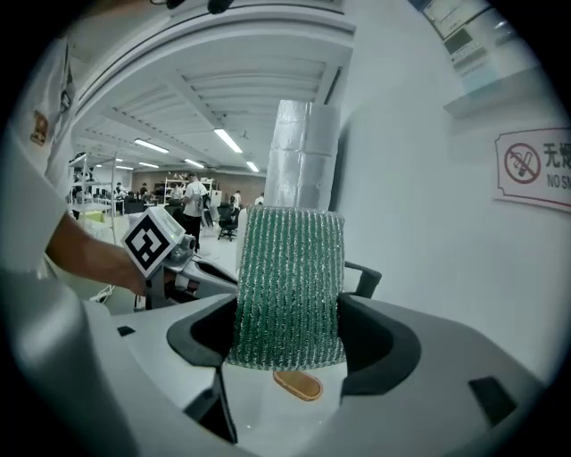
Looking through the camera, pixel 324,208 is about 70.1 centimeters away.
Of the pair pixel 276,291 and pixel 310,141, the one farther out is pixel 310,141.
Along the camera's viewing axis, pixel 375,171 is 42.5 centimeters out.
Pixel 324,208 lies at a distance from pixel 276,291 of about 67.2 centimeters.
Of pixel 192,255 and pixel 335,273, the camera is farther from pixel 192,255.
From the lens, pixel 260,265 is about 8.6 centimeters away.
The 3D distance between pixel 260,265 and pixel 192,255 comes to 18.5 centimeters.
